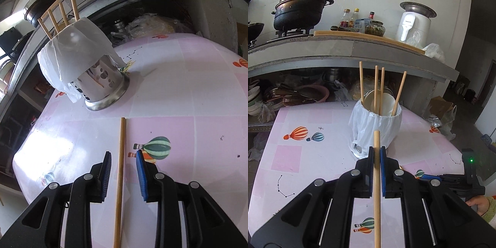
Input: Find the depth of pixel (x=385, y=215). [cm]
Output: 21.4 cm
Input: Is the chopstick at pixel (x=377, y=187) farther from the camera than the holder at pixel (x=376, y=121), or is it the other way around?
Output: The holder
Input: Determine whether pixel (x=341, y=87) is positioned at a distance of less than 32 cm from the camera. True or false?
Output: False
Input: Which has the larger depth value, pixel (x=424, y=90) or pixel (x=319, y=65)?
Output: Pixel (x=424, y=90)
